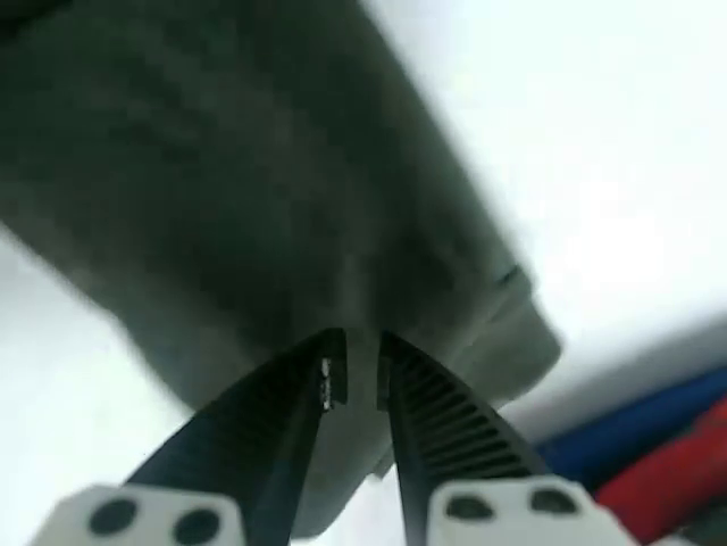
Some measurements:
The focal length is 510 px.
- farther of pixel <130, 25> and pixel <584, 295>: pixel <584, 295>
- pixel <707, 104> depth value: 0.147 meters
- depth of pixel <409, 23>: 0.134 meters
